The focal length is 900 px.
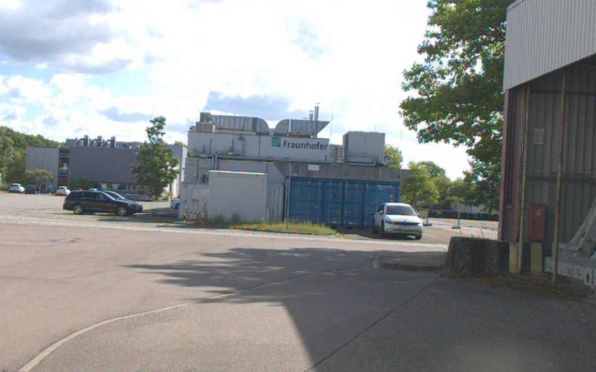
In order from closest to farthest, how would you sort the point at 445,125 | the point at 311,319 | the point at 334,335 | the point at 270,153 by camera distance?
the point at 334,335 < the point at 311,319 < the point at 445,125 < the point at 270,153

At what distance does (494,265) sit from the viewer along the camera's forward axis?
1969cm

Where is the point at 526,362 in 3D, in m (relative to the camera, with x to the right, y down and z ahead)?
(2.24, 1.65, 8.95)

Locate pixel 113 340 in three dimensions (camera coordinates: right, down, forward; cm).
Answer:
(-202, 161, 976)

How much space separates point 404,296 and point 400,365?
6409mm

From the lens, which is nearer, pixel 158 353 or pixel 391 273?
pixel 158 353

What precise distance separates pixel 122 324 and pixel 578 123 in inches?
500

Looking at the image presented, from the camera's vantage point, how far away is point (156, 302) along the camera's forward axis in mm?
13254

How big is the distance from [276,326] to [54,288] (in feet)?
15.3

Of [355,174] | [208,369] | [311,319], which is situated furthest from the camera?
[355,174]

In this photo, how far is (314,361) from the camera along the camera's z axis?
338 inches

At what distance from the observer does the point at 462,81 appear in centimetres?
2968

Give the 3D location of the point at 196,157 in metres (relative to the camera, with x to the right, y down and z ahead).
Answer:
(-6.15, -1.65, 54.55)

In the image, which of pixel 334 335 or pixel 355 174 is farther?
pixel 355 174

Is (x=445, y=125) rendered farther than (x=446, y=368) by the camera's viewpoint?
Yes

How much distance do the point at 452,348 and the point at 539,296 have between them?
6.07m

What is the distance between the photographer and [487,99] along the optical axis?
28640mm

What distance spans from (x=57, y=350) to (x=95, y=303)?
138 inches

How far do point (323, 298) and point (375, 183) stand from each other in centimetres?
3471

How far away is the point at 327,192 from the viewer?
48659mm

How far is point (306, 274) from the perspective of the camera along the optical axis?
19105 millimetres

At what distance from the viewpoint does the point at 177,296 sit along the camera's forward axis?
46.2 ft

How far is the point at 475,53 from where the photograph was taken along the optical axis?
28401 millimetres
